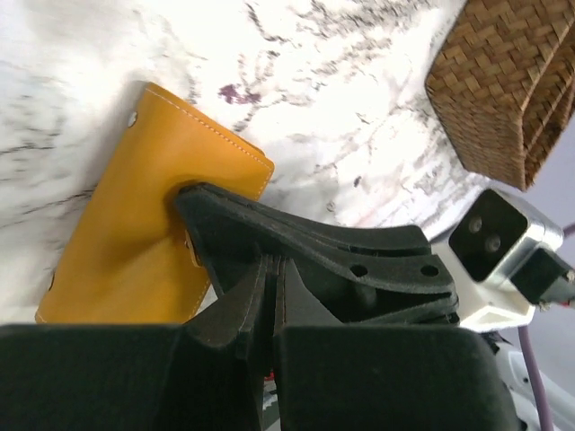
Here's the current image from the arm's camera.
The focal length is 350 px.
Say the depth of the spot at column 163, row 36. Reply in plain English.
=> Approximately 0.132 m.
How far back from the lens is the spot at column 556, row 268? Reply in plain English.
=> Depth: 0.166 m.
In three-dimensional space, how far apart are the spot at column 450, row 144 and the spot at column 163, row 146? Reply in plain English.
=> They're about 0.362 m apart.
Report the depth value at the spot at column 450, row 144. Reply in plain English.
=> Its depth is about 0.407 m.
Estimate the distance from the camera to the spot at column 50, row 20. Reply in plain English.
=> 0.107 m or so.
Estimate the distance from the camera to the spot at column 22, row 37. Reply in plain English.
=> 0.105 m.
